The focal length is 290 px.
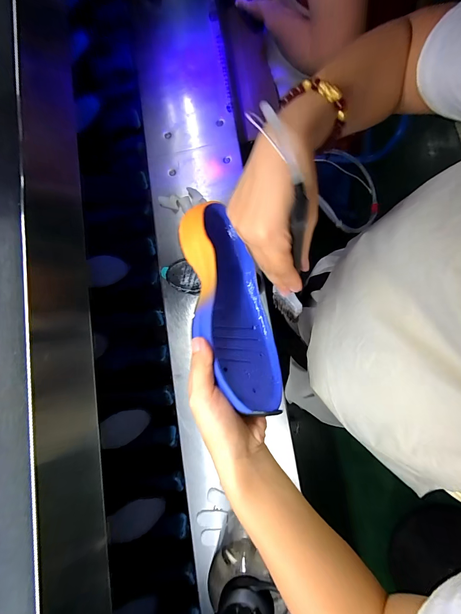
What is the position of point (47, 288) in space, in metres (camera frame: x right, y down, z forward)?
(-0.411, -0.043, 0.659)

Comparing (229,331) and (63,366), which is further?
(63,366)

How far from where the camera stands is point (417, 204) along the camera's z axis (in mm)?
245

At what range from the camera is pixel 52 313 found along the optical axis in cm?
66.3

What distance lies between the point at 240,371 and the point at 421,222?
19.0cm

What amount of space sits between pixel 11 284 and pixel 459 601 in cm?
40.1

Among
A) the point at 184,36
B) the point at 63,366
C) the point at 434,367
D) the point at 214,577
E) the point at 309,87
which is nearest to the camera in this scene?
the point at 434,367

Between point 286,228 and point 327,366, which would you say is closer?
point 286,228

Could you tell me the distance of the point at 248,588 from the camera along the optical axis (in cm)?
40.4

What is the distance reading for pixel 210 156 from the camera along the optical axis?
749 mm

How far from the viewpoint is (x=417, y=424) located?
20.5 cm

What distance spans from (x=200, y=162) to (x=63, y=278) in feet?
1.435

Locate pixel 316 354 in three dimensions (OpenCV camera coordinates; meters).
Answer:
(0.099, 0.055, 0.334)

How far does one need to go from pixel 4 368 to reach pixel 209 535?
0.560 m

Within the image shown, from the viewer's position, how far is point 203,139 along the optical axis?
2.505 feet

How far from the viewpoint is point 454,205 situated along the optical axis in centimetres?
19.2

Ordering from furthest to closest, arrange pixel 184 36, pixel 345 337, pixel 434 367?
pixel 184 36 → pixel 345 337 → pixel 434 367

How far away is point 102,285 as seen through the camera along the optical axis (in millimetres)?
728

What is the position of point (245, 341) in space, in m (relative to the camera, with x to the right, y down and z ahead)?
(0.015, 0.036, 0.304)

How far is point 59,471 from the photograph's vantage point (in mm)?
633

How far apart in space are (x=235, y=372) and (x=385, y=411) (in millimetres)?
126

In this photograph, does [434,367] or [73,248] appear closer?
[434,367]

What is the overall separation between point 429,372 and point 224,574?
49.4 cm
